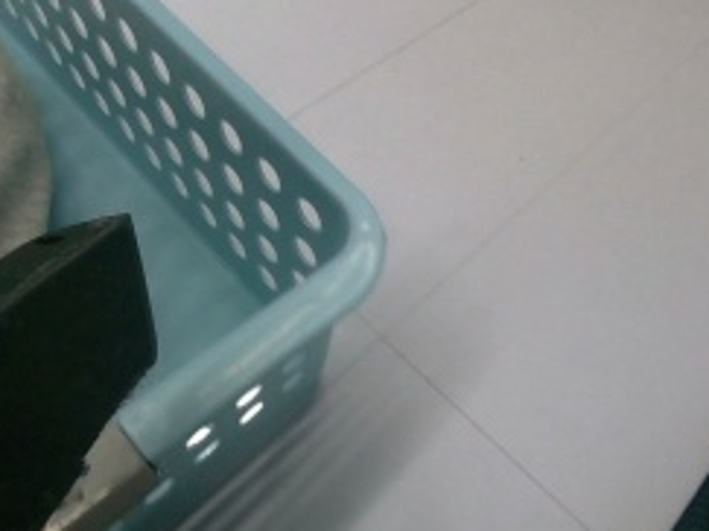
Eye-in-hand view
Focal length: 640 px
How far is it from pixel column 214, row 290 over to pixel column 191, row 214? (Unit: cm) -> 2.7 centimeters
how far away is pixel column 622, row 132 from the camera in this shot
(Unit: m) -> 0.270 meters
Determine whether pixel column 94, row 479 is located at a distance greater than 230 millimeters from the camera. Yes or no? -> no
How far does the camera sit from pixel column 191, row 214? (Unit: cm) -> 21.8 centimeters
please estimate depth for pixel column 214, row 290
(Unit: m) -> 0.215 meters
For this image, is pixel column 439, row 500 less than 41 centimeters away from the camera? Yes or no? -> yes
